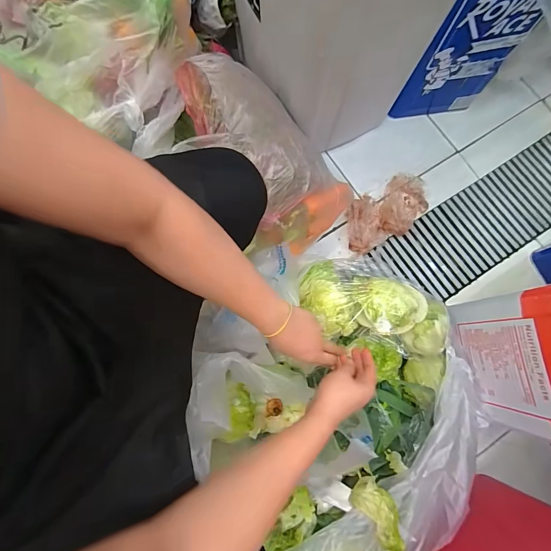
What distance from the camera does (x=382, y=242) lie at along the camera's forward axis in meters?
0.78

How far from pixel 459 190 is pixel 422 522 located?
28.97 inches

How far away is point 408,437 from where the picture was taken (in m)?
0.56

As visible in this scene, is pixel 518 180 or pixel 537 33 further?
pixel 518 180

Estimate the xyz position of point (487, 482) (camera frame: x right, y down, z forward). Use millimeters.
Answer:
(413, 405, 614)

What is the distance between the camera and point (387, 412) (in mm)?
632

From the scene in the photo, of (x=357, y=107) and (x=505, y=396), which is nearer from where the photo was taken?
(x=505, y=396)

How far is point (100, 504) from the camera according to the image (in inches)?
12.90

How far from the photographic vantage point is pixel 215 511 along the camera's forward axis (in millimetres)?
306

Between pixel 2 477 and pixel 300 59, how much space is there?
0.87m

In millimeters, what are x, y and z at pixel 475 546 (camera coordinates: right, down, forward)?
(336, 456, 529)

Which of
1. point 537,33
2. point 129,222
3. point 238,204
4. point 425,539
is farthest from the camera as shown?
point 537,33

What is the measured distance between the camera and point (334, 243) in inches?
30.80

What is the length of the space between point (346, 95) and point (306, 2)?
243 mm

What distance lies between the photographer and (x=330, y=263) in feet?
2.15

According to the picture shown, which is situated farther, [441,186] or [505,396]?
[441,186]

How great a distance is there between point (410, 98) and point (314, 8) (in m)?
0.32

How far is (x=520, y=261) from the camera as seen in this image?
0.77 m

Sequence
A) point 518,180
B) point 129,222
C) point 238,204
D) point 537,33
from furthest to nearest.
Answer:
point 518,180 > point 537,33 > point 238,204 > point 129,222

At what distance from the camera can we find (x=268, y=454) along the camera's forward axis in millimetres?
360

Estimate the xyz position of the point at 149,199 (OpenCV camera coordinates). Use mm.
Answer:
(-112, -68, 279)

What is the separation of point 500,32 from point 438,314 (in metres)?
0.58

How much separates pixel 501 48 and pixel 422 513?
0.92 meters
